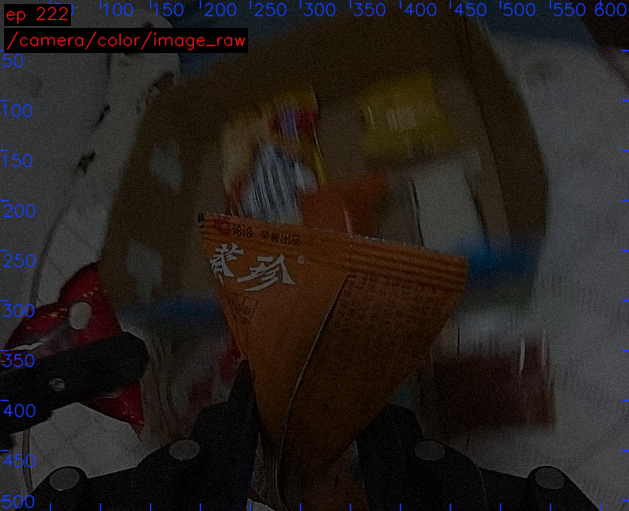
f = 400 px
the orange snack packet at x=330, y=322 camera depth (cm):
9
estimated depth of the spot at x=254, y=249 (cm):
10
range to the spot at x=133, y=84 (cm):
124
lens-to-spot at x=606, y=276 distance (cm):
26
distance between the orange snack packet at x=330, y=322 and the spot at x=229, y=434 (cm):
4
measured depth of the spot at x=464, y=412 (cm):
27
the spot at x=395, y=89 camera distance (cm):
40
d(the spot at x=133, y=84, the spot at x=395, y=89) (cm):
121
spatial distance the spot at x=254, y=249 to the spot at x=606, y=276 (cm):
30
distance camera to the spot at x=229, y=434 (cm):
8
